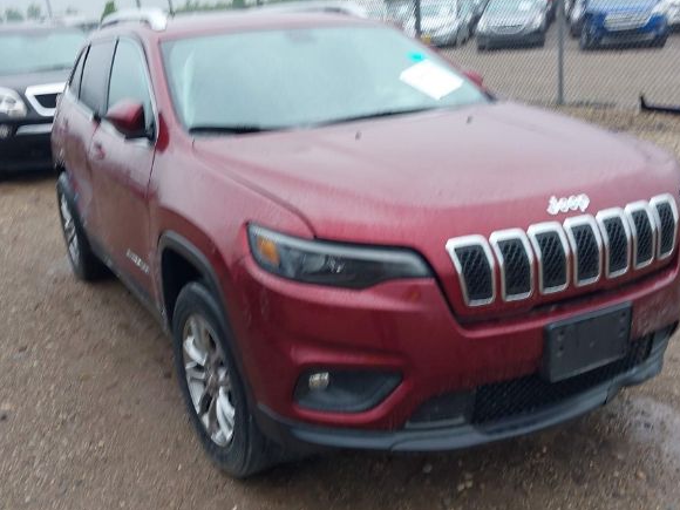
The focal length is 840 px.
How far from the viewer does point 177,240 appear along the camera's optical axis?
3.18 meters

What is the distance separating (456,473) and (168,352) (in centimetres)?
188

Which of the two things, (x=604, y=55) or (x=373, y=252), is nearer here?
(x=373, y=252)

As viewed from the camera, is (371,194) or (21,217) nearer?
(371,194)

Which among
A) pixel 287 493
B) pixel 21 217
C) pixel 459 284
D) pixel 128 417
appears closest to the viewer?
pixel 459 284

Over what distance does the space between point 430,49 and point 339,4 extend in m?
0.68

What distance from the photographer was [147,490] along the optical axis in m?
3.32

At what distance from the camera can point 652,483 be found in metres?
3.18

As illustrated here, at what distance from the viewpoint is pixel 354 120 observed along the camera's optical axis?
3.65 metres

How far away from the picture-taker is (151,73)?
3794mm

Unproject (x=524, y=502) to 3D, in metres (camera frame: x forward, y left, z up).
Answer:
(3.12, -0.68, -0.91)

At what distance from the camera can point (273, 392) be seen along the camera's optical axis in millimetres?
2730

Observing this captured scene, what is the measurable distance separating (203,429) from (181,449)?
25 centimetres

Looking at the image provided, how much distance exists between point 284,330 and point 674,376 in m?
2.18

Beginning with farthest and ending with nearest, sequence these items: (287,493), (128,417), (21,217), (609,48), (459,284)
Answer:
(609,48), (21,217), (128,417), (287,493), (459,284)

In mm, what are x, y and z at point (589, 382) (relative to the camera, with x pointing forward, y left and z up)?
(2941, -857, -440)

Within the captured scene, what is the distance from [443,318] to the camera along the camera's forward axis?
8.36ft

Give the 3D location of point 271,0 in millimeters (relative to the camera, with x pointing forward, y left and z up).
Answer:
(17319, 1418, 5252)

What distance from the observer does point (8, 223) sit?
303 inches

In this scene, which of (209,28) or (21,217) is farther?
(21,217)

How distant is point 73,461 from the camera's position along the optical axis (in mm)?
3564

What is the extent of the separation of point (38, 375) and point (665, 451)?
306 centimetres

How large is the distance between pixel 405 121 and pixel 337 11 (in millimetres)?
1402
